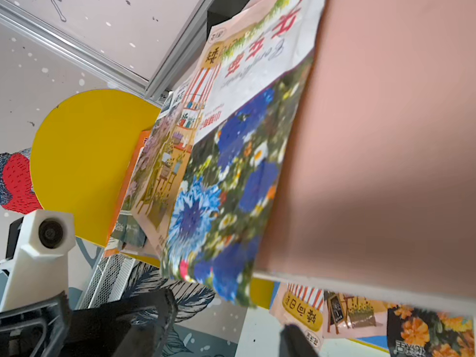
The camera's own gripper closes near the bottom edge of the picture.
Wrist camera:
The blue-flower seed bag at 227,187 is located 0.061 meters from the end effector's fingertips.
